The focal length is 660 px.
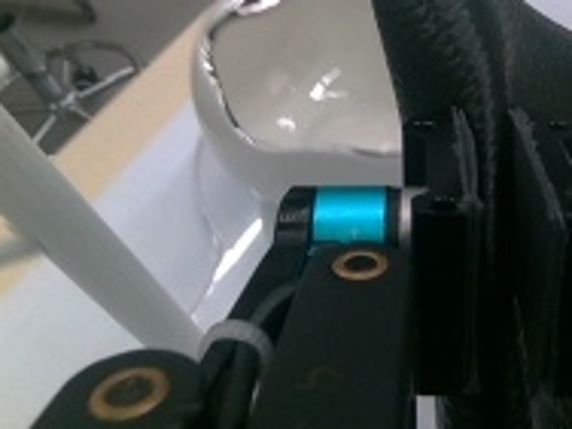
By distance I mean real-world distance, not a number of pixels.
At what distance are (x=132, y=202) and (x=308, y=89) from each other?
16.2 centimetres

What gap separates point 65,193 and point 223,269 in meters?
0.141

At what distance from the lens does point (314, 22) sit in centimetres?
30.5

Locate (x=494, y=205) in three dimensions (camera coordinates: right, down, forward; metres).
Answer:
(0.032, -0.001, 0.099)

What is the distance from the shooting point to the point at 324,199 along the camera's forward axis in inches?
3.62

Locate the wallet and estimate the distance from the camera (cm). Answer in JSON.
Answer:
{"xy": [512, 98], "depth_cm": 11.5}

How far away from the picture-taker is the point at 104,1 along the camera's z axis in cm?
173.7

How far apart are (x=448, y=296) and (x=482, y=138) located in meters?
0.033

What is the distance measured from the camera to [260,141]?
0.288 m

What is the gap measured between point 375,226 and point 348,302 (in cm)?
2.0

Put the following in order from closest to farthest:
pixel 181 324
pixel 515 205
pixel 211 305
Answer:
pixel 515 205 → pixel 181 324 → pixel 211 305

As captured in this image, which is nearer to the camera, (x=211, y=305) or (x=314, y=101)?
(x=314, y=101)

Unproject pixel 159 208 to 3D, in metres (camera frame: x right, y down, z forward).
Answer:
(-0.070, -0.004, 0.409)

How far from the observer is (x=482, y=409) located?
0.097 metres

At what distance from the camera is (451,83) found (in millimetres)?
112

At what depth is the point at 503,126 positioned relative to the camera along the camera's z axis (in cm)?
10.7

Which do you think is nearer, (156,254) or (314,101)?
(314,101)

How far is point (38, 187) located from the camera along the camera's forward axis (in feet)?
0.694
